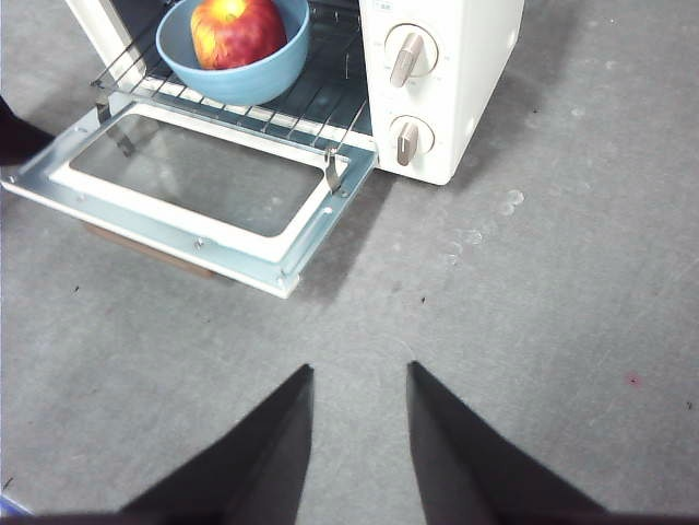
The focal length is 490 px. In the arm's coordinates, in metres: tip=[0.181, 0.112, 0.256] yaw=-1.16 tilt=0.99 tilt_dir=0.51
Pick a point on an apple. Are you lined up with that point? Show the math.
Apple: at (238, 32)
Going straight down, the gripper lands at: (413, 521)
Gap right in the image ≈ -0.100 m
Gap up in the image ≈ 0.301 m
Image right, in the arm's axes = (cos(yaw), sin(yaw)) = (cos(-1.16), sin(-1.16)) = (0.399, -0.917)
Image up, in the arm's axes = (-sin(yaw), cos(yaw)) = (0.917, 0.399)
Move = gap right · image right + gap up · image up = -0.100 · (0.399, -0.917) + 0.301 · (0.917, 0.399) = (0.236, 0.212) m
Goal = tip + move = (0.181, 0.112) + (0.236, 0.212) = (0.417, 0.324) m
Length of the move = √(0.236² + 0.212²) = 0.317 m
Lined up (within 0.02 m)? 0.317 ≥ 0.02, so no
